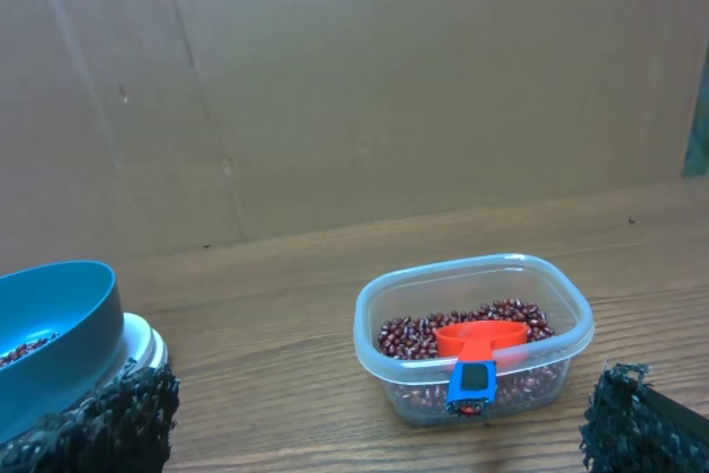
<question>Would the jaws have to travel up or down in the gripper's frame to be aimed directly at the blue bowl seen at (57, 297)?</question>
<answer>Down.</answer>
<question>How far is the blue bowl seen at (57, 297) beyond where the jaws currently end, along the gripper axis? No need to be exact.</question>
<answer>259 millimetres.</answer>
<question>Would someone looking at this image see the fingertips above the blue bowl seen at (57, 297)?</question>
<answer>No.</answer>
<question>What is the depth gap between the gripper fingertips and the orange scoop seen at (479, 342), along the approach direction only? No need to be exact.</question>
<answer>147 millimetres.</answer>
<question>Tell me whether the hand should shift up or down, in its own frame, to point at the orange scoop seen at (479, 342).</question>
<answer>Down.</answer>
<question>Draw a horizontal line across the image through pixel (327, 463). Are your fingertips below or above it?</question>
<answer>Above.</answer>
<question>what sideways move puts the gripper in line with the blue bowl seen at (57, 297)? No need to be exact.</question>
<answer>Left 310 millimetres.</answer>
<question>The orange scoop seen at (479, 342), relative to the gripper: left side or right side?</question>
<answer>Right.</answer>
